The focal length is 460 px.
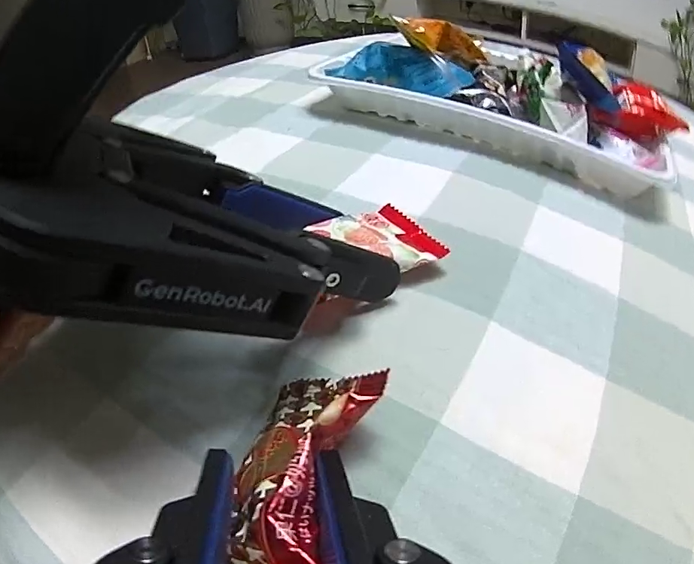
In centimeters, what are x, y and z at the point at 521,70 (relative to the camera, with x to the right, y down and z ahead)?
(16.3, -19.4, 37.0)

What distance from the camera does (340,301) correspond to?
183 millimetres

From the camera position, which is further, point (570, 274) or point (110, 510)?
point (570, 274)

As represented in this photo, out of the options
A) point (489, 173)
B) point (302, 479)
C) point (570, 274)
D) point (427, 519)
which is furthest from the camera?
point (489, 173)

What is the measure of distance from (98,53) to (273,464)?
0.100 m

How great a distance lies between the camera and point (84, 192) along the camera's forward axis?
9.1 cm

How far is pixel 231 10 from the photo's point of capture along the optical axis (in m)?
2.167

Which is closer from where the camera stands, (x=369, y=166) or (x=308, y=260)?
(x=308, y=260)

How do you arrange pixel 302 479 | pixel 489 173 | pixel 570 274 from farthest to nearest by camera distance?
pixel 489 173
pixel 570 274
pixel 302 479

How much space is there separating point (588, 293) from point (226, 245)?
0.169 m

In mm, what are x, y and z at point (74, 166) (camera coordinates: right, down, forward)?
(-67, -32, 100)

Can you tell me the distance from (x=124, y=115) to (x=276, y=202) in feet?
1.028

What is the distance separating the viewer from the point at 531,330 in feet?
0.588

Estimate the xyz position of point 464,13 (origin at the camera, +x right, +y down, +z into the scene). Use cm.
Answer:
(61.5, -131.1, 193.6)

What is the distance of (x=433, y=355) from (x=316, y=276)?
7.3cm

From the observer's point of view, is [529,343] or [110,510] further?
[529,343]

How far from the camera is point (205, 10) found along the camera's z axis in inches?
81.80

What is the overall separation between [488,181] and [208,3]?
2423 mm

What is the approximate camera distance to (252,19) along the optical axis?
6.910 feet

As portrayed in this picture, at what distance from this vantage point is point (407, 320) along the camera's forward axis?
0.598 ft

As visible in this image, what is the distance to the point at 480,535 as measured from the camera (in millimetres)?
117

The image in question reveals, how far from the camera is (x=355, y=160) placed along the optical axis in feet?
0.943
